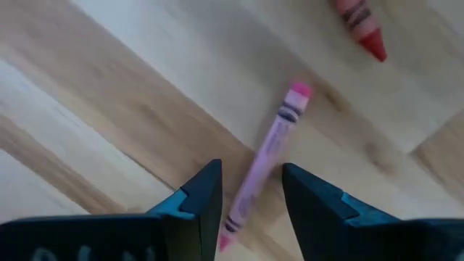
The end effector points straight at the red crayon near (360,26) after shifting 0.037 meters to the right and 0.062 meters up.
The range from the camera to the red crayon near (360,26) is 0.089 meters.
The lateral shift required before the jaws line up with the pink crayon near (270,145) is 0.004 meters to the right.
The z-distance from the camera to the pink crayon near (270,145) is 0.107 meters.
